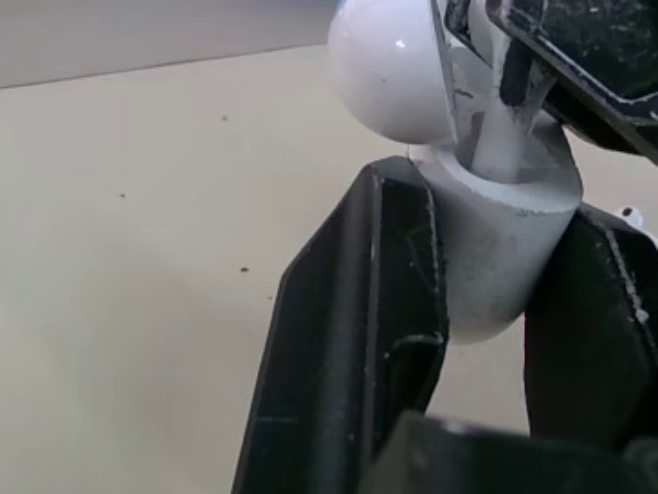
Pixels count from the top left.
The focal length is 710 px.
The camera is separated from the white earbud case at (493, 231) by 75 mm.
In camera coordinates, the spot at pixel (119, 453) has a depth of 166 mm.
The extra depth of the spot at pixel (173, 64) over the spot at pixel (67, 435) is 164 mm.
